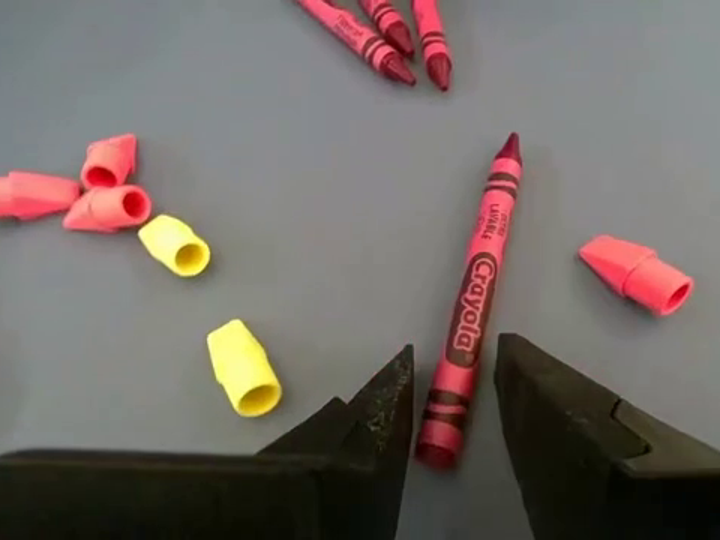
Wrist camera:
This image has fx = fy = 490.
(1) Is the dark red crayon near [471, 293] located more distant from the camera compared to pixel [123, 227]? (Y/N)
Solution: N.
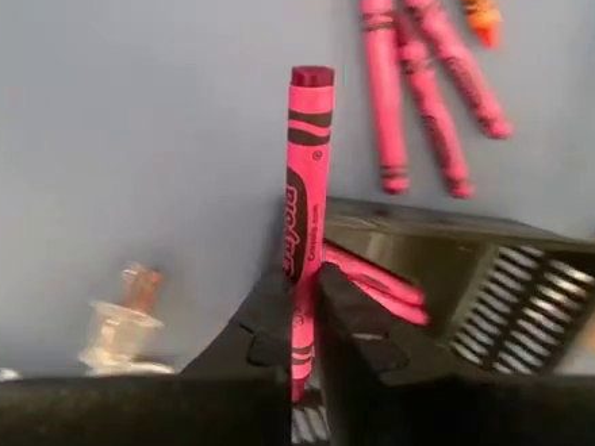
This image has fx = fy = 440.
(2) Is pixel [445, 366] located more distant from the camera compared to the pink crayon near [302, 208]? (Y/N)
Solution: N.
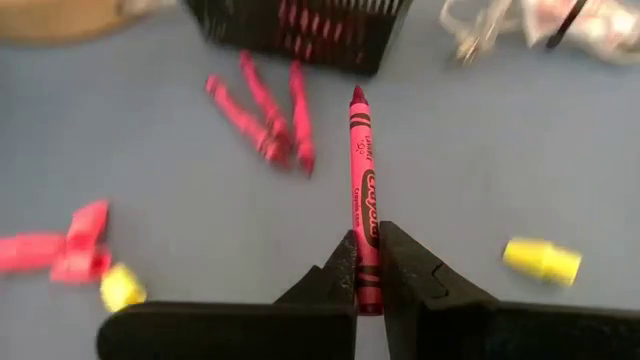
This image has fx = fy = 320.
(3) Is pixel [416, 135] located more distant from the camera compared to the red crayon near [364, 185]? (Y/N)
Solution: Y.
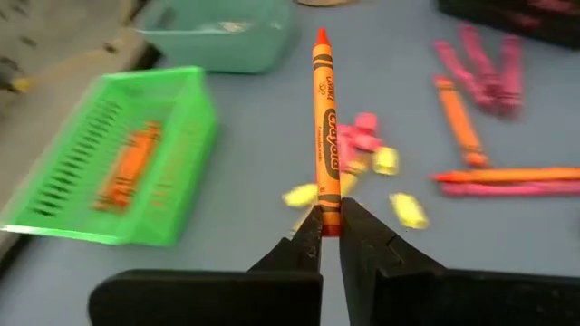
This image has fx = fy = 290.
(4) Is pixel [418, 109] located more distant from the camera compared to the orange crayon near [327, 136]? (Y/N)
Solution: Y.
